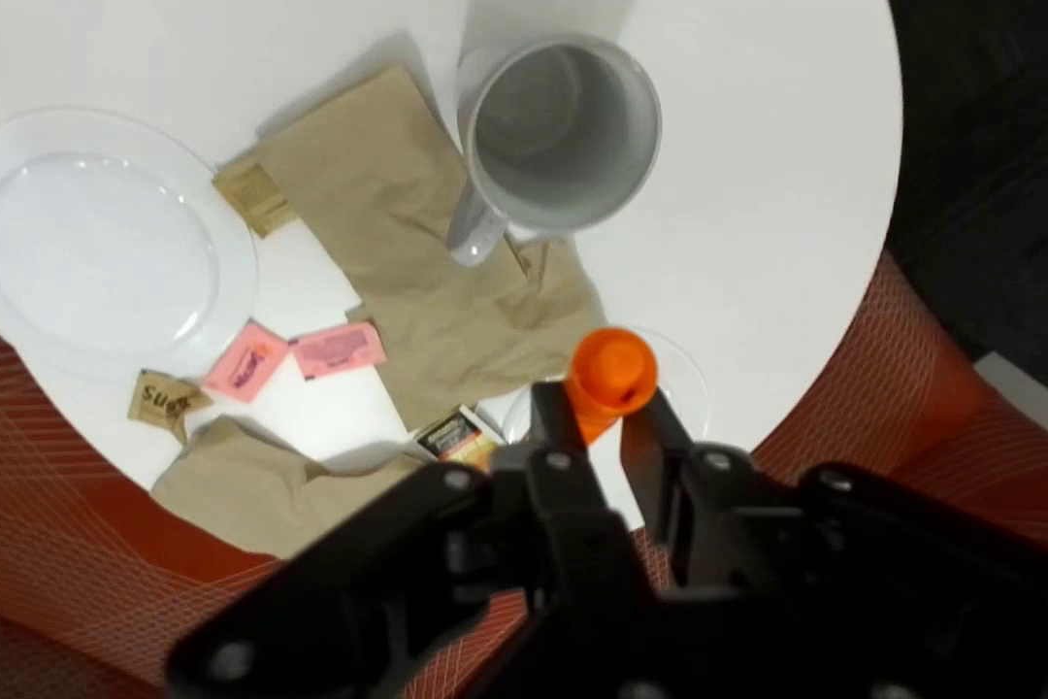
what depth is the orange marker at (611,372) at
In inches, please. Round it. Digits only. 6
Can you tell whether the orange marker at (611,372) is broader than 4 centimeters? no
